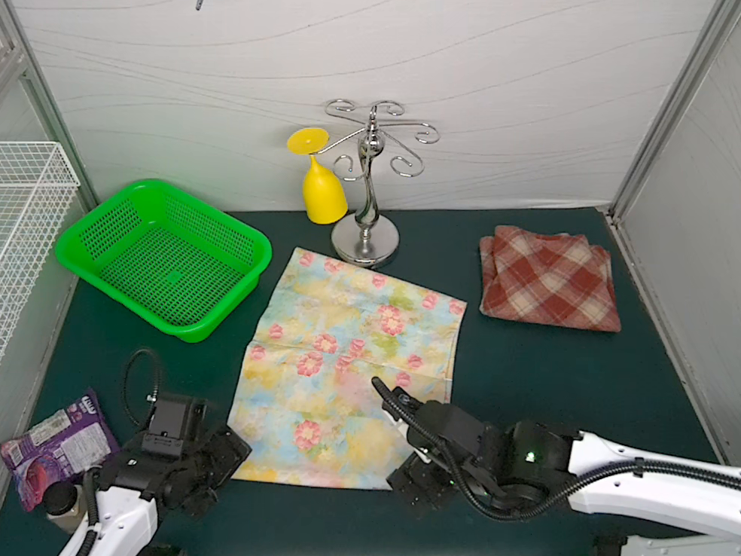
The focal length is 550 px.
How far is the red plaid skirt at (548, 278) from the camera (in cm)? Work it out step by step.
Opposite edges: (480, 269), (616, 287)
True span ≈ 26.2 cm
Span in the image = √((616 - 480)² + (287 - 269)²) = 137 px
Depth = focal length · true span / span in the image = 550 · 26.2 / 137 = 105.2 cm
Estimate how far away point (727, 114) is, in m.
0.940
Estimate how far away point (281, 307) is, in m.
1.071
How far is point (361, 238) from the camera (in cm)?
117.2
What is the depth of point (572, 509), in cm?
54.1
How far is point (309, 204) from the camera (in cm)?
105.4
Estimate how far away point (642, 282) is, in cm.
117.5
